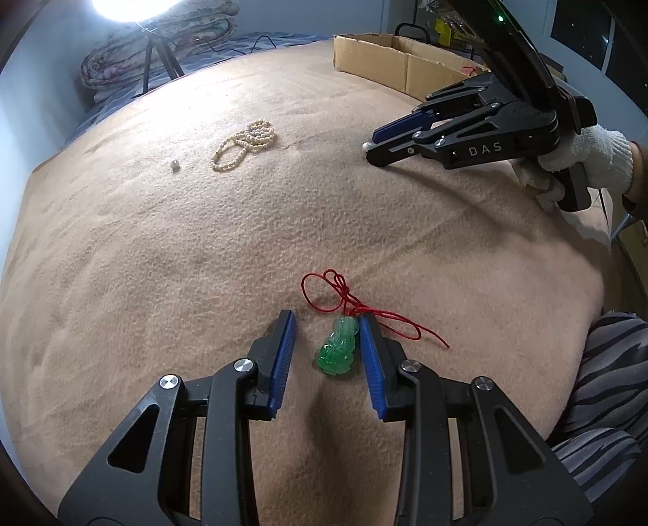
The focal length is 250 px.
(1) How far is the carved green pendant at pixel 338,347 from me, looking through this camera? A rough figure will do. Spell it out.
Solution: Eleven centimetres
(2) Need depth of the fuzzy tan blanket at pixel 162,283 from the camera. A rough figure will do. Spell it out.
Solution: Thirteen centimetres
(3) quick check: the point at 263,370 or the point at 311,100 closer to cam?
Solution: The point at 263,370
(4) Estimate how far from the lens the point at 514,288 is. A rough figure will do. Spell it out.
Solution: Thirteen centimetres
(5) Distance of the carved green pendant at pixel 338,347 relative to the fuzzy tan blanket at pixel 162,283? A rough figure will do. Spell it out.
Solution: Eleven centimetres
